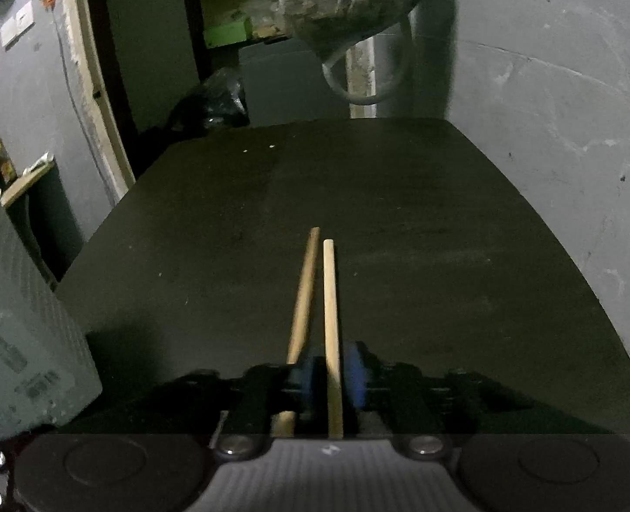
Is the dark table at (414, 213) nearer to the point the photo was taken from than the point at (284, 150)? Reply YES or NO. Answer NOT_FOUND if you can't see it.

YES

What depth does the camera see the point at (88, 329) at?

Approximately 21.6 cm.

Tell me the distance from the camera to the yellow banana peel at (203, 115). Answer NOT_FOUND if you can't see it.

NOT_FOUND

